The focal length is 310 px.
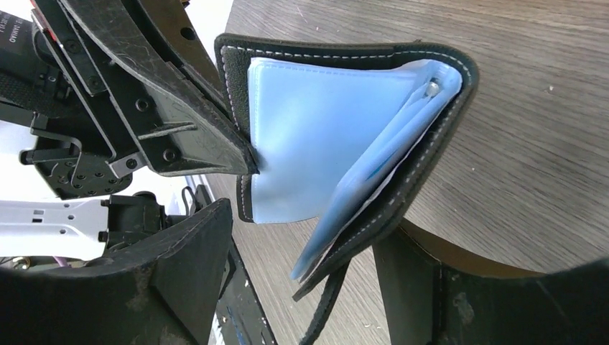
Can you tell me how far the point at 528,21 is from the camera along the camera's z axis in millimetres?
160

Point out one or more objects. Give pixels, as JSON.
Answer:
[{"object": "card holder", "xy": [323, 136]}]

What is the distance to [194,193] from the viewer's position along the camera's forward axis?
1.901 feet

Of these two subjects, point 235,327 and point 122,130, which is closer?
point 122,130

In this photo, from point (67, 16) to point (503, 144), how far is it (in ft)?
0.727

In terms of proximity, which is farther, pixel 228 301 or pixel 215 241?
pixel 228 301

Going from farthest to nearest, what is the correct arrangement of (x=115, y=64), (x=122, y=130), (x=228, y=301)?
(x=228, y=301) → (x=122, y=130) → (x=115, y=64)

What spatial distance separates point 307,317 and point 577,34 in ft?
0.885

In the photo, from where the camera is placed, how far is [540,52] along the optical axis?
15.5cm

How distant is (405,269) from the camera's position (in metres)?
0.095

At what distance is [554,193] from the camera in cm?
14.5

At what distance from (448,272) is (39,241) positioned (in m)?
0.422

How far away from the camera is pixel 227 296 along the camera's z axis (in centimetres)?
41.7

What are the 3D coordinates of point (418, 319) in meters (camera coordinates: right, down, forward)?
(0.031, 0.040, 0.085)

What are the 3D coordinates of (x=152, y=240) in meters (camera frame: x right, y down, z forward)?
(-0.047, 0.020, 0.095)

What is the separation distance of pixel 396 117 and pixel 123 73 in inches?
5.29

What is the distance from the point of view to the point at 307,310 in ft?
0.930

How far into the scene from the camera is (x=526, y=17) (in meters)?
0.161
